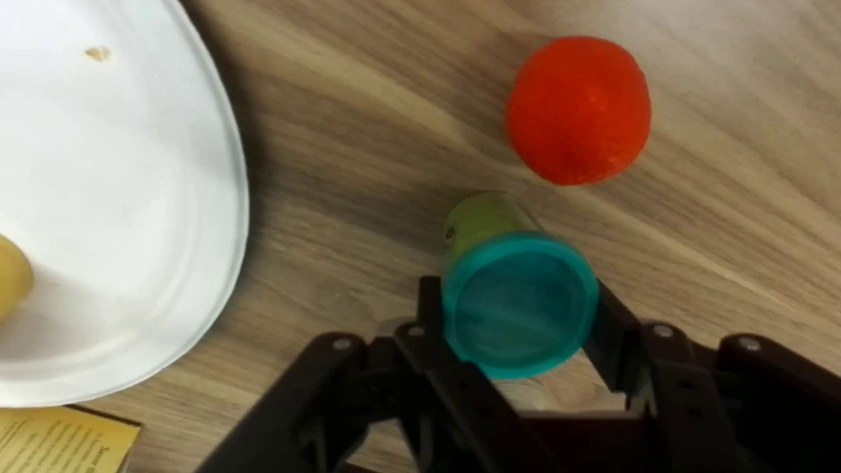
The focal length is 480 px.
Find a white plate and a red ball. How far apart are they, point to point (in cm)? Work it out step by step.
White plate: at (118, 197), depth ~ 18.0 cm
Red ball: at (578, 110), depth ~ 12.8 cm
Offset across the image ~ 15.6 cm
Depth offset = 18.0 - 12.8 = 5.2 cm
Total distance = sqrt(offset across the image**2 + depth offset**2) = sqrt(15.6**2 + 5.2**2) = 16.4 cm
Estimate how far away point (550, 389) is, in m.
0.24
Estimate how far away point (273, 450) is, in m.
0.08
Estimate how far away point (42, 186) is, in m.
0.18
